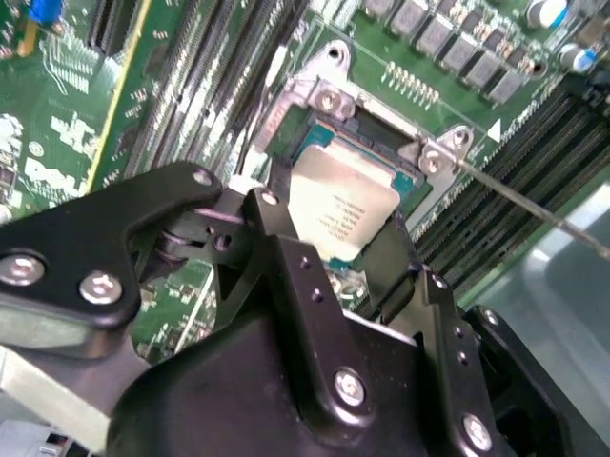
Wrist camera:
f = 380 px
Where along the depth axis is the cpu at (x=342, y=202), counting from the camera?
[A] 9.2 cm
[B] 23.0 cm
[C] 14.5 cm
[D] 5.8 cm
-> C
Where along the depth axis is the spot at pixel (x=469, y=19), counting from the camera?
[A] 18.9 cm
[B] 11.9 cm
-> B
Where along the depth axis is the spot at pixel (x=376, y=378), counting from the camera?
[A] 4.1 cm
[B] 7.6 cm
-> B
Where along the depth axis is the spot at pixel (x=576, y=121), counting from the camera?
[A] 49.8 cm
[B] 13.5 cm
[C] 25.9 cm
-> B
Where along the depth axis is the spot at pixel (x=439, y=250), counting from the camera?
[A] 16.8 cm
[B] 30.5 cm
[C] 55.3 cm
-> A
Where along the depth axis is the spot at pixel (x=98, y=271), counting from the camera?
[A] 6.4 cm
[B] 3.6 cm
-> A
